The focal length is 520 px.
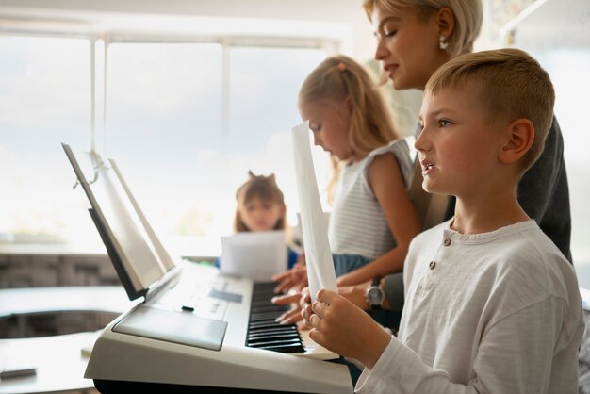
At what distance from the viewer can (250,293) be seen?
138cm

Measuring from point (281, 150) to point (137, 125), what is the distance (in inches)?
36.1

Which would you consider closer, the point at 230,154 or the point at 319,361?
the point at 319,361

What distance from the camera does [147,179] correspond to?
326cm

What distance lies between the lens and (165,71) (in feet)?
10.7

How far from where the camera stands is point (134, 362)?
703 mm

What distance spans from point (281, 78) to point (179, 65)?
648mm

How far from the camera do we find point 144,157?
10.6 ft

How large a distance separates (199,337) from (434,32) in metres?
0.76

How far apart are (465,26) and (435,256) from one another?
21.2 inches

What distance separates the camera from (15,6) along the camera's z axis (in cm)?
288

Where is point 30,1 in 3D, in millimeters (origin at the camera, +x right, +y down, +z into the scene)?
(-1462, -1082, 2857)

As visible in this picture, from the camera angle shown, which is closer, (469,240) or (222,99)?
(469,240)

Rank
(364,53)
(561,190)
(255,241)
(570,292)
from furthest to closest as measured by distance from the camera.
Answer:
(364,53) → (255,241) → (561,190) → (570,292)

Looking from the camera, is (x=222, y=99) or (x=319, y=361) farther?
(x=222, y=99)

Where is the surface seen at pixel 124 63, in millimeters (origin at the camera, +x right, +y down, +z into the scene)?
(-1064, -834, 3230)

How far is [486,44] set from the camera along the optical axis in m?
2.29

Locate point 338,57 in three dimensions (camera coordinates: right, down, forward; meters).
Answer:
(0.13, -0.40, 1.48)

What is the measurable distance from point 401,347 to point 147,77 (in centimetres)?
296

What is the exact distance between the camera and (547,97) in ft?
2.32

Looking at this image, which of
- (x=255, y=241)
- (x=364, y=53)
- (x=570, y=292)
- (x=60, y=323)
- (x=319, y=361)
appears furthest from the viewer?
(x=364, y=53)

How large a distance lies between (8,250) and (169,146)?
1099 millimetres

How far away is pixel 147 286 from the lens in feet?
3.13
